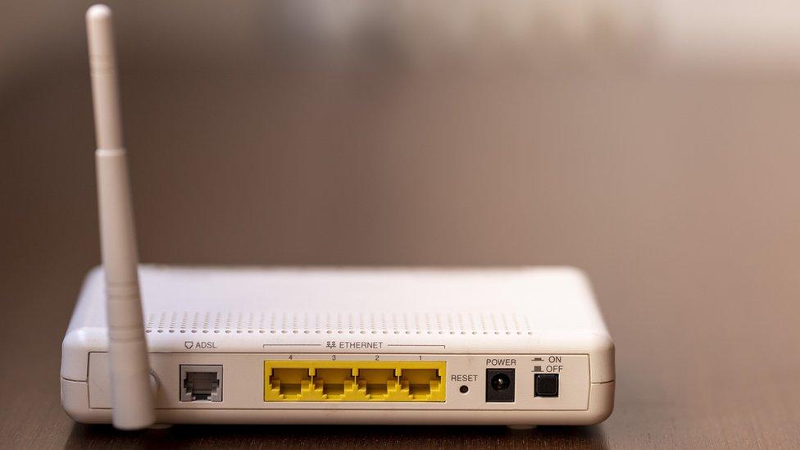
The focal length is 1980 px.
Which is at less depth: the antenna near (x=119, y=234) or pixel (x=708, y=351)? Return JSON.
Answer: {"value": "antenna near (x=119, y=234)"}
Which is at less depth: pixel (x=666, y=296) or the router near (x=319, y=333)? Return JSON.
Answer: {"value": "router near (x=319, y=333)"}
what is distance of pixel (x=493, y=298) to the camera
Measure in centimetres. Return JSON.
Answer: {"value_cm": 69.0}
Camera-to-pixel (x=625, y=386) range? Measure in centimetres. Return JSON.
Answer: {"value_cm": 71.2}
